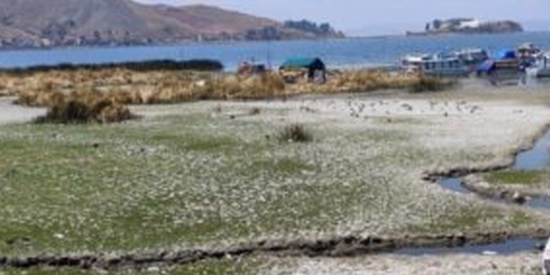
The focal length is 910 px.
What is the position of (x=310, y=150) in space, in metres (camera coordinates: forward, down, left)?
(37.79, 0.51, -1.44)

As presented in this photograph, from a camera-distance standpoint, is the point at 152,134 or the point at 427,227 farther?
the point at 152,134

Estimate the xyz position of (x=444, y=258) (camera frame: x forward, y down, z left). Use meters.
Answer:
(20.32, 2.61, -3.63)

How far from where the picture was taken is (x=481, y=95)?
74230 millimetres

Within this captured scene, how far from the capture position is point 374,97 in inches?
2900

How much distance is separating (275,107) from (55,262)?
4405 cm

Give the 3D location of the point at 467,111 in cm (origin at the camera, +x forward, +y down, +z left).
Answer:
(5710, -164, -1171)

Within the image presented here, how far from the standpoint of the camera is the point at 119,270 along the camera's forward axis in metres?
19.3

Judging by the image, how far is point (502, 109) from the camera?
58735mm

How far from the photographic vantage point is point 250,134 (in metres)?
44.0

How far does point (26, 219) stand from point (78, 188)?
491 centimetres

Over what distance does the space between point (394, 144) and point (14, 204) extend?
18.9 meters

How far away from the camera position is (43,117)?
2074 inches

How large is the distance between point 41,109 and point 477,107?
2964 cm

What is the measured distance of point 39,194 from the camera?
89.6 ft

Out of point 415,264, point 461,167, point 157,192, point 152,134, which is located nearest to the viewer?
point 415,264

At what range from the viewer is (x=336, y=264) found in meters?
19.9

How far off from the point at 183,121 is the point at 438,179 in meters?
23.6

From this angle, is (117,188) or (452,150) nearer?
(117,188)

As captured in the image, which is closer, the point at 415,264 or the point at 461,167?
the point at 415,264

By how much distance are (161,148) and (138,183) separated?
30.8 ft

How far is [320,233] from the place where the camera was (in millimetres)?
22208

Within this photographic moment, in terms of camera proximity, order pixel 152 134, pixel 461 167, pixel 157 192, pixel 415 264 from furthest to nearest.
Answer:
pixel 152 134
pixel 461 167
pixel 157 192
pixel 415 264
